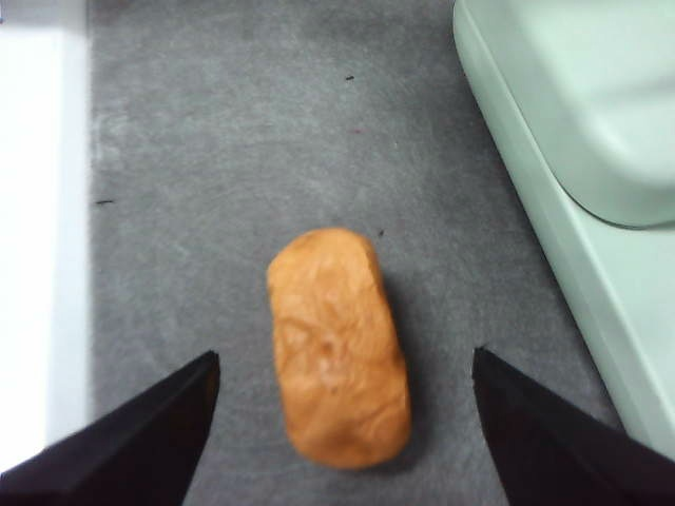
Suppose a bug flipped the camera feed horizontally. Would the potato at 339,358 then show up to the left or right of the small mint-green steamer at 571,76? right
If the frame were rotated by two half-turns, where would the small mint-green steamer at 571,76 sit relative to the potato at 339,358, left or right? right
